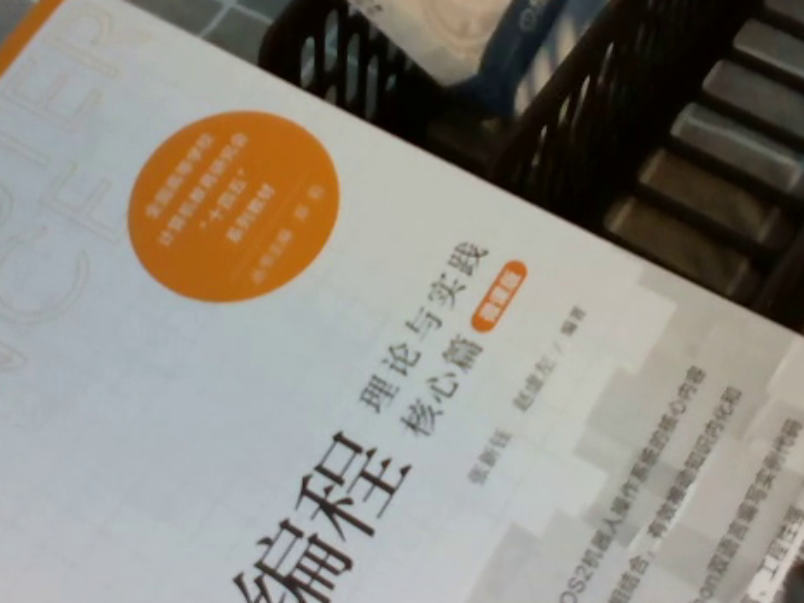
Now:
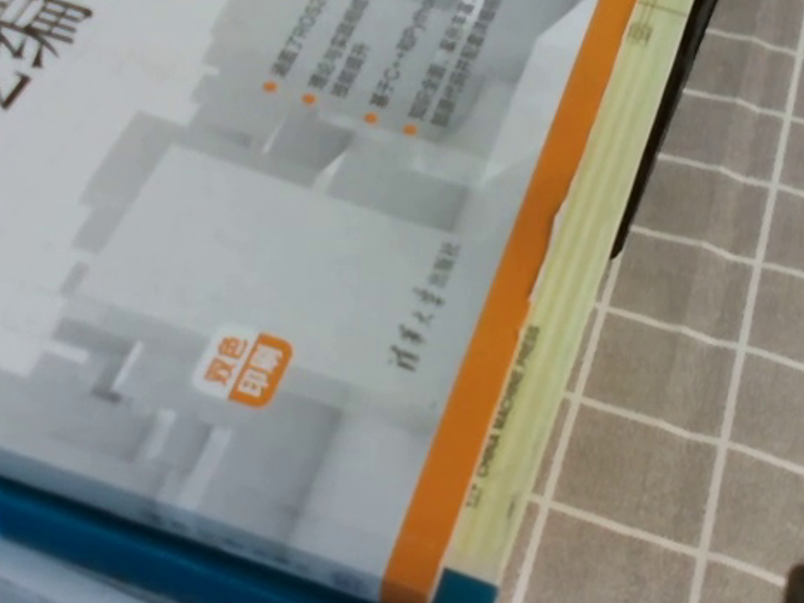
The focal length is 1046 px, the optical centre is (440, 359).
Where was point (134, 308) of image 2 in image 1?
out of view
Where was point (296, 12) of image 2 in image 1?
[558, 587]
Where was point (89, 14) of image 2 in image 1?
[348, 565]
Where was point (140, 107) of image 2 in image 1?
out of view
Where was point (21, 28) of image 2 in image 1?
[282, 578]
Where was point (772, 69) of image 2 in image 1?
out of view
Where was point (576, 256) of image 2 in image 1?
out of view
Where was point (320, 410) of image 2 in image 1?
out of view
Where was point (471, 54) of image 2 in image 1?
out of view
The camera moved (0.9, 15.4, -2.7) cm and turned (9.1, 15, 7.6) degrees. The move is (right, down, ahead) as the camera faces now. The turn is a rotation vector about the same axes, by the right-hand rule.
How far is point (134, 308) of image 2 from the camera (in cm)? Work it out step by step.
Match in image 1: out of view, so can't triangulate
Depth ≈ 18.6 cm
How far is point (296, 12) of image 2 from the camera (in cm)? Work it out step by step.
Match in image 1: (558, 587)
Lens distortion: small
Corrected for the turn = (558, 587) rotated by (-9.1, -15, -7.6) degrees = (324, 769)
Parallax in y = 769 − 12 = 757 px
Pixels from centre = 769 − 359 = 410 px
Depth = (focal length × move down − pixels from centre × move ahead) / parallax = (1046 × 15.4 − 410 × (-2.7)) / 757 = (16108.4 − (-1107)) / 757 = 17215.4 / 757 = 22.7 cm
